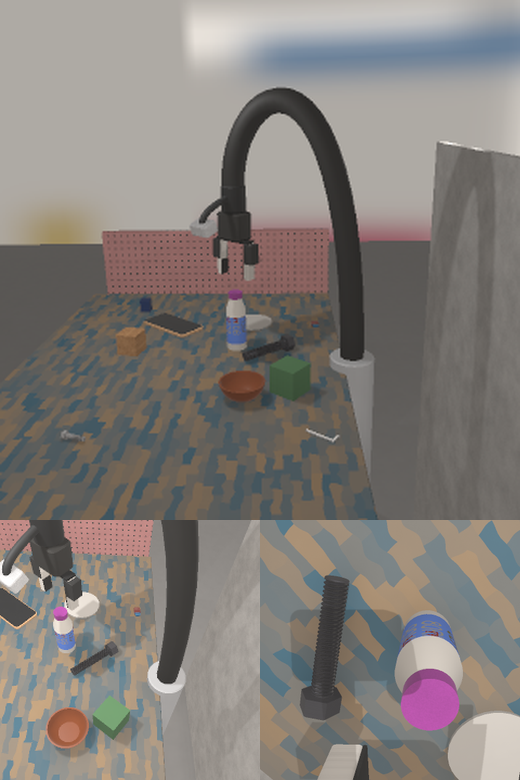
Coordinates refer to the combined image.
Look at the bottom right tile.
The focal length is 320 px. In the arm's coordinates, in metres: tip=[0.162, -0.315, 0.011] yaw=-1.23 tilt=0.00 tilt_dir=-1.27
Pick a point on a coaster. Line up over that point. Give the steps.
Coaster: pixel (490, 746)
Spot straight below the gripper: (440, 722)
Error right in the picture ≈ 0.061 m
Error up in the picture ≈ -0.106 m
Picture right, in the arm's axes = (cos(yaw), sin(yaw)) = (cos(-1.23), sin(-1.23)) = (0.334, -0.942)
Picture up, in the arm's axes = (-sin(yaw), cos(yaw)) = (0.942, 0.334)
Move = error right × picture right + error up × picture up = 0.061 × (0.334, -0.942) + (-0.106) × (0.942, 0.334) = (-0.079, -0.093) m
Target = tip + move = (0.162, -0.315) + (-0.079, -0.093) = (0.083, -0.408) m
Distance to move = √((-0.079)² + (-0.093)²) = 0.122 m
Lined up to begin with (within 0.02 m)? 0.122 ≥ 0.02, so no
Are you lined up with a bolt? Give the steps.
Bolt: pixel (326, 652)
Spot straight below the gripper: (440, 722)
Error right in the picture ≈ -0.090 m
Error up in the picture ≈ -0.002 m
Picture right, in the arm's axes = (cos(yaw), sin(yaw)) = (cos(-1.23), sin(-1.23)) = (0.334, -0.942)
Picture up, in the arm's axes = (-sin(yaw), cos(yaw)) = (0.942, 0.334)
Move = error right × picture right + error up × picture up = -0.090 × (0.334, -0.942) + (-0.002) × (0.942, 0.334) = (-0.032, 0.084) m
Target = tip + move = (0.162, -0.315) + (-0.032, 0.084) = (0.130, -0.231) m
Distance to move = √((-0.032)² + 0.084²) = 0.090 m
Lined up (within 0.02 m)? 0.090 ≥ 0.02, so no
